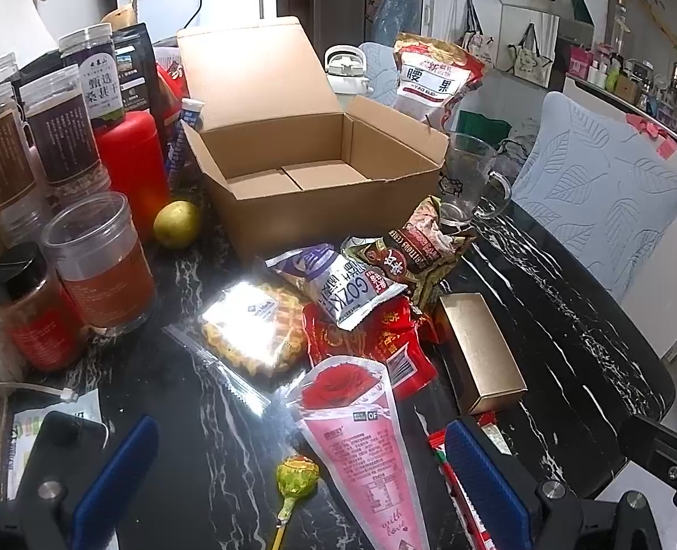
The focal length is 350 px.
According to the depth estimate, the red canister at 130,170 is 31 cm from the camera.
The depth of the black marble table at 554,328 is 32 cm.
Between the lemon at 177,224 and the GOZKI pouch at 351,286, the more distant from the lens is the lemon.
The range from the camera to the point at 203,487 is 19 cm.
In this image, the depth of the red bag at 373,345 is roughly 25 cm.
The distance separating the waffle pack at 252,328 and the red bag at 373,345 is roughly 9 cm.
